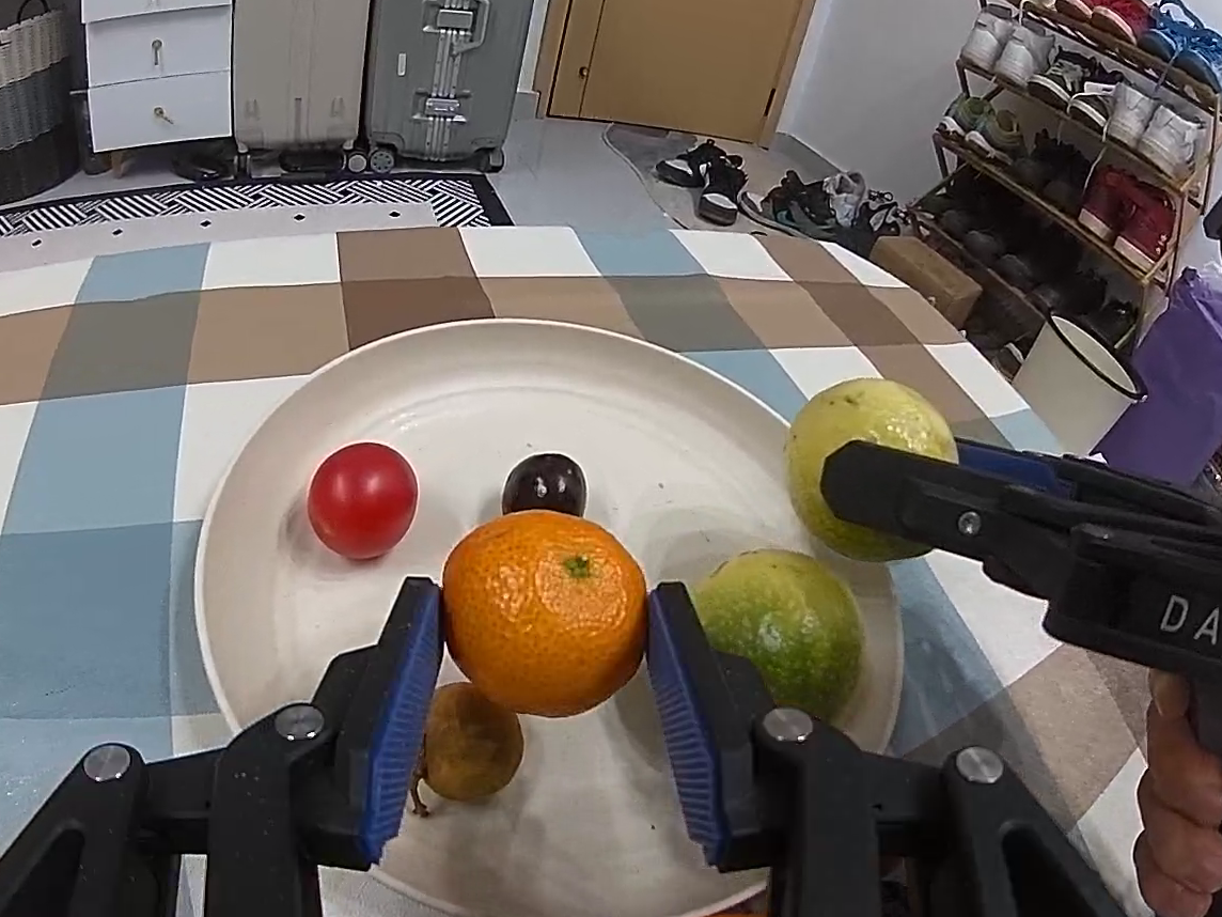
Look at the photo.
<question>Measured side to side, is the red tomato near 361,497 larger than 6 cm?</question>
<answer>No.</answer>
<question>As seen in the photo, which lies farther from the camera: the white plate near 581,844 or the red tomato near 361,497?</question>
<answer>The red tomato.</answer>
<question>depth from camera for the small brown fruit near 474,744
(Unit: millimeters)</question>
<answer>About 129 mm.</answer>
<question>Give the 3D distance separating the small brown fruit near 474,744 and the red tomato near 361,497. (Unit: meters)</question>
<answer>About 0.070 m.</answer>
